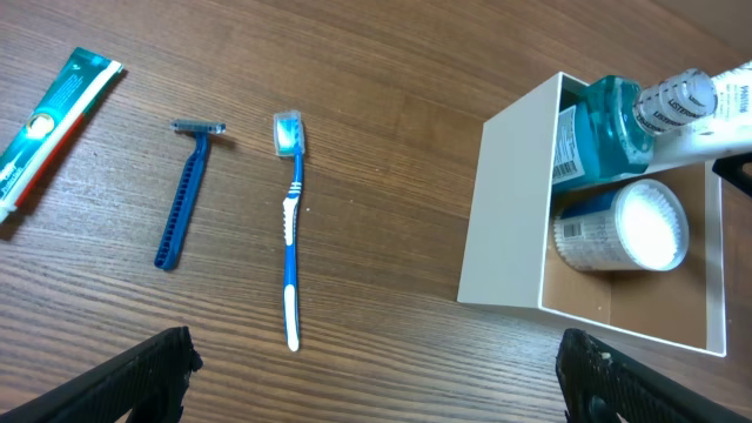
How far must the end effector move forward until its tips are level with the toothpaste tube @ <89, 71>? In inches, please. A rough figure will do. about 9 inches
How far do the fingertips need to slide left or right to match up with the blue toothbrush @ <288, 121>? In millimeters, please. left: 71 millimeters
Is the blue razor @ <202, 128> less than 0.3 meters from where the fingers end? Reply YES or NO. YES
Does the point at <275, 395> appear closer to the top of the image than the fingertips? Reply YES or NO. NO
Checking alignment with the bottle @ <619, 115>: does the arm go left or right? right
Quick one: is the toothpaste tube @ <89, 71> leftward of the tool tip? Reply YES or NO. YES
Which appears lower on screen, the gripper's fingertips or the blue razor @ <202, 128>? the gripper's fingertips
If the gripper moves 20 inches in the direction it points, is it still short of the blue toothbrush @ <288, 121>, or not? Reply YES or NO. NO
